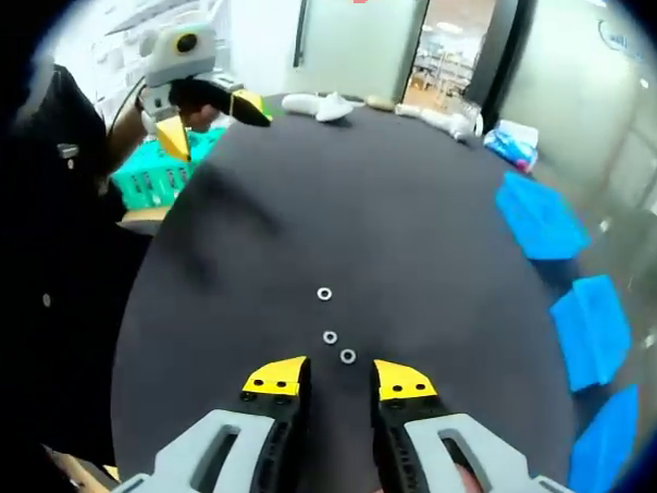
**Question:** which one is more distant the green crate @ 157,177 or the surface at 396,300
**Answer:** The green crate @ 157,177

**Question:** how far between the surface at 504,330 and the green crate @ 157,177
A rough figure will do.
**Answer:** 158cm

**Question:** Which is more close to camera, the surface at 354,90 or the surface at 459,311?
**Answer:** The surface at 459,311

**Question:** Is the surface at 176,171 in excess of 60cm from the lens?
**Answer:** Yes

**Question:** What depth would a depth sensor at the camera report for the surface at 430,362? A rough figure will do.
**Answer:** 13cm

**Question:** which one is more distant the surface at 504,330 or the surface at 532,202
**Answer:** The surface at 532,202

